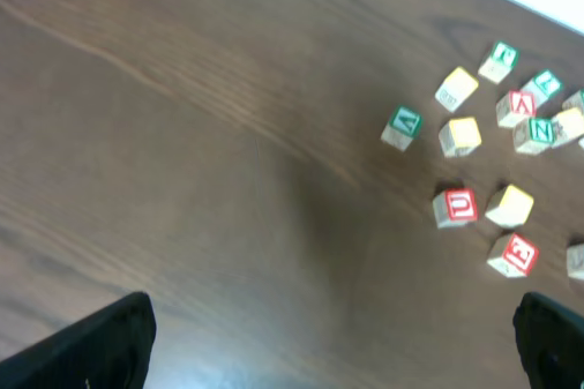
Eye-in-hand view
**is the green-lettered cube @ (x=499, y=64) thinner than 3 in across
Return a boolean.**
true

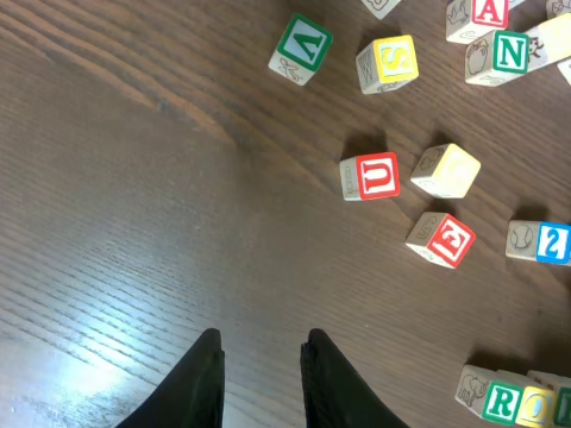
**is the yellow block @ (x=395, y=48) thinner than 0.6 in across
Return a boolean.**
false

